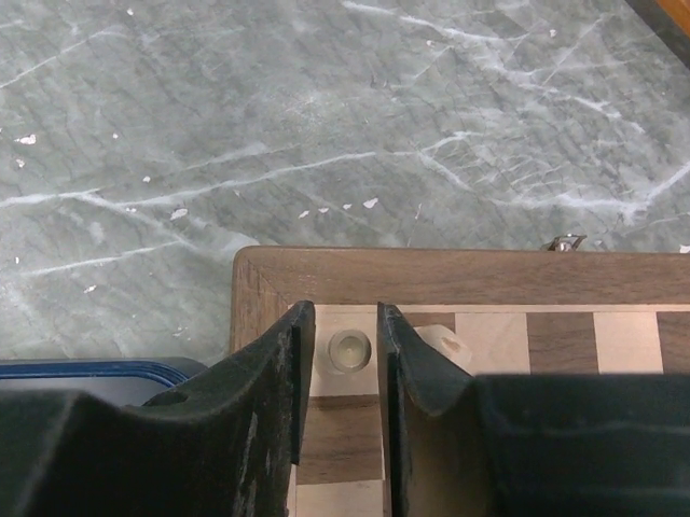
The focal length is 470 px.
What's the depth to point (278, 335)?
116 mm
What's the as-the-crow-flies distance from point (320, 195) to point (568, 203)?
123 mm
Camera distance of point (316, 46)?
221 mm
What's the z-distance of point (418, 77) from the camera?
227 mm
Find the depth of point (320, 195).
209 mm
